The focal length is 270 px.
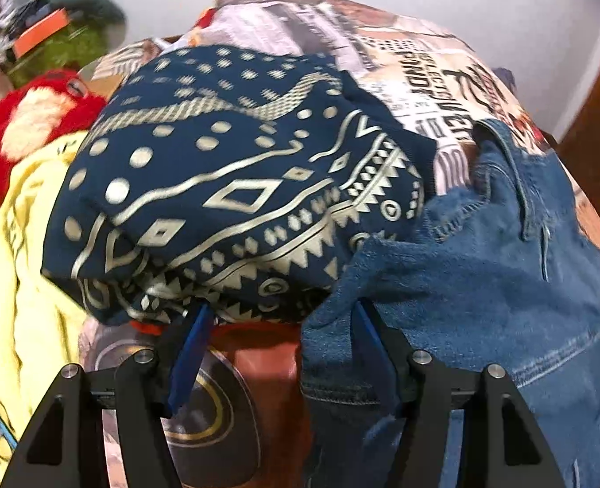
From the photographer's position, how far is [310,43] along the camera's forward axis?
35.9 cm

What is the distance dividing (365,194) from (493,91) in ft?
1.677

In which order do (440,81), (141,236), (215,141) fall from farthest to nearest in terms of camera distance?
(440,81)
(215,141)
(141,236)

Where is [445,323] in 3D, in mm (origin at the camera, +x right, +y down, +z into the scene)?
(68, 37, 109)

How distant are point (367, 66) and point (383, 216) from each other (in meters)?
0.405

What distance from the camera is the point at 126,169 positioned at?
0.238 ft

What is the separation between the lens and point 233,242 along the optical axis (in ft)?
0.266

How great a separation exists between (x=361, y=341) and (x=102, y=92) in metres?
0.698

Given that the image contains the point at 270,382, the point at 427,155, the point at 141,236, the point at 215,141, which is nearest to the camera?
the point at 141,236

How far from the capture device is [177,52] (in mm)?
163

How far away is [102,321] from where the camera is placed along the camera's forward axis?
0.093 meters

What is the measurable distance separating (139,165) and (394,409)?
0.354 ft

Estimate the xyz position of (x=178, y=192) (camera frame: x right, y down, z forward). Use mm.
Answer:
(-37, -16, 77)

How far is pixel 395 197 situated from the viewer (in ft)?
0.442

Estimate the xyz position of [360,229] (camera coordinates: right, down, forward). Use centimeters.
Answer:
(2.5, -0.6, 10.9)

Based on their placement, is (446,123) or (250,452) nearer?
(250,452)

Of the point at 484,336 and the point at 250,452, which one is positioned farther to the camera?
the point at 250,452

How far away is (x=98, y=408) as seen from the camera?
5.5cm

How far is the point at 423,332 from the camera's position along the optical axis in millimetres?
110

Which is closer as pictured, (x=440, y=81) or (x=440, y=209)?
(x=440, y=209)

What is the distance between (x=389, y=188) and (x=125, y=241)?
124mm

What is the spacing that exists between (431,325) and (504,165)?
15.8cm

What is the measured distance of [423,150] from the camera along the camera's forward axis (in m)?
0.148
